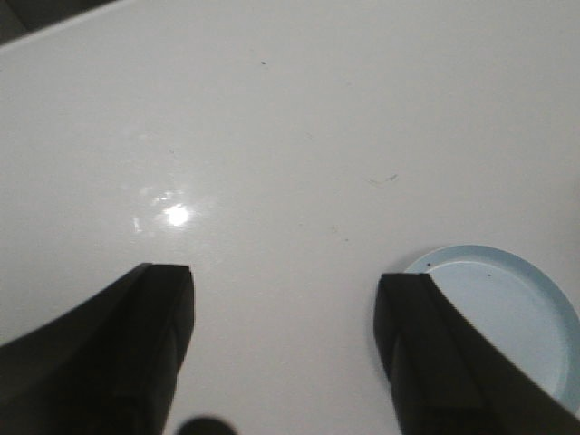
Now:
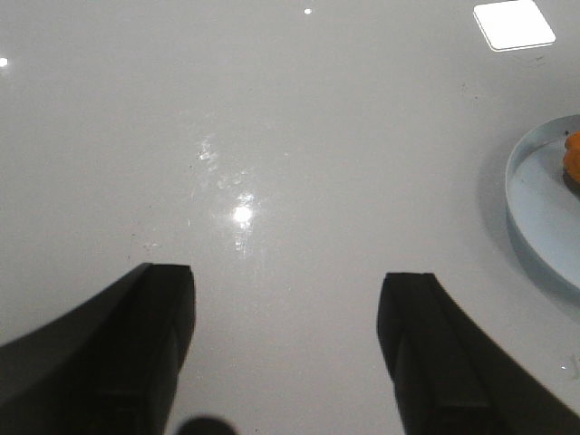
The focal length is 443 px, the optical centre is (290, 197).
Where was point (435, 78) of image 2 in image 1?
[298, 224]
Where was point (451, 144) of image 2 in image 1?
[326, 302]
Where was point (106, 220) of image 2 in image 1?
out of view
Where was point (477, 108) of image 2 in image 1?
[341, 252]
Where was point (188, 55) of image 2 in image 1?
[45, 259]
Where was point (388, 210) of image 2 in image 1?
[283, 398]
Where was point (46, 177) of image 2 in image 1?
out of view
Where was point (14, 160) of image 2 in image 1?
out of view
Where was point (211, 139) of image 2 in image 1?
hidden
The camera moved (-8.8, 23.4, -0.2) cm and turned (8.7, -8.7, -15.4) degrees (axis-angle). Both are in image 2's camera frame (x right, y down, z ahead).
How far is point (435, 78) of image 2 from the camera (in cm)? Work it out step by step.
In image 1: (298, 224)
Lens distortion: small
With the camera's turn undone = (298, 224) rotated by (-8.7, 8.7, 15.4) degrees = (349, 303)
Disparity in y = 303 − 78 = 225 px
Pixels from centre = 303 − 197 = 106 px
Depth = (focal length × move down − pixels from centre × move ahead) ÷ disparity = (443 × 23.4 − 106 × (-0.2)) ÷ 225 = (10366.2 − (-21.2)) ÷ 225 = 10387.4 ÷ 225 = 46.2 cm
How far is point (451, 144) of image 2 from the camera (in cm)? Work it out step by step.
In image 1: (326, 302)
Lens distortion: small
With the camera's turn undone = (326, 302) rotated by (-8.7, 8.7, 15.4) degrees = (357, 394)
Disparity in y = 394 − 144 = 250 px
Pixels from centre = 394 − 197 = 197 px
Depth = (focal length × move down − pixels from centre × move ahead) ÷ disparity = (443 × 23.4 − 197 × (-0.2)) ÷ 250 = (10366.2 − (-39.4)) ÷ 250 = 10405.6 ÷ 250 = 41.6 cm
